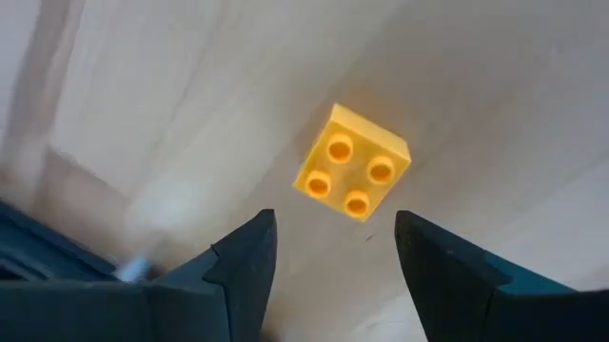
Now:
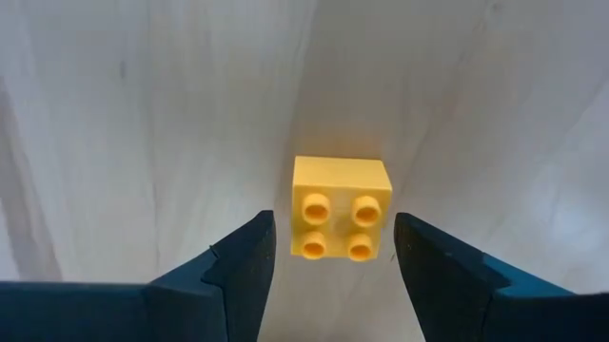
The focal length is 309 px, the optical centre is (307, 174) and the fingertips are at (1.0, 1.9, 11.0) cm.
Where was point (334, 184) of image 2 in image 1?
[364, 135]
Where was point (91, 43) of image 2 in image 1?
out of view
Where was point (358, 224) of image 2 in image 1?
[368, 179]
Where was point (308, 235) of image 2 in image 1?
[319, 172]
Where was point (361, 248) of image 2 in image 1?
[359, 204]
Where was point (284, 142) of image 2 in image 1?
[329, 87]
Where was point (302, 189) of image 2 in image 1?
[335, 126]
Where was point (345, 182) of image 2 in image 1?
[373, 138]
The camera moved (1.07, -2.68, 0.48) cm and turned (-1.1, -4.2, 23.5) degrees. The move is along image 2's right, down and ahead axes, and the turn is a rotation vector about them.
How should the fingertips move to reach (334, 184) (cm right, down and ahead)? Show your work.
Same point in image 1: (364, 135)
Lens distortion: small
Without the rotation = (364, 135) rotated by (1.1, 4.2, -23.5) degrees = (365, 104)
Parallax in y = 104 - 184 = -80 px
Pixels from centre = 104 - 174 = -70 px
Depth = (focal length × move down - pixels from centre × move ahead) / parallax = (309 × (-2.68) - (-70) × 0.48) / (-80) = (-828.12 - (-33.6)) / (-80) = -794.52 / (-80) = 9.9 cm
Right of the camera = (x - centre x) × depth / focal length = (334 - 307) × 9.9 / 309 = 0.9 cm
Down from the camera = (y - centre y) × depth / focal length = (184 - 174) × 9.9 / 309 = 0.3 cm
Offset = (right, down, depth) - fingertips = (0.9, 0.3, 9.9) - (1.0, 1.9, 11.0) = (-0.1, -1.6, -1.1) cm
If I closed now, would that point be between the fingertips? no
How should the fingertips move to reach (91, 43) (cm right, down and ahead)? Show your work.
Same point in image 1: out of view, so can't triangulate
Estimated depth ≈ 9.5 cm
Right of the camera = (x - centre x) × depth / focal length = (91 - 307) × 9.5 / 309 = -6.6 cm
Down from the camera = (y - centre y) × depth / focal length = (43 - 174) × 9.5 / 309 = -4.0 cm
Offset = (right, down, depth) - fingertips = (-6.6, -4.0, 9.5) - (1.0, 1.9, 11.0) = (-7.6, -5.9, -1.5) cm
If I closed now, would that point be between the fingertips? no
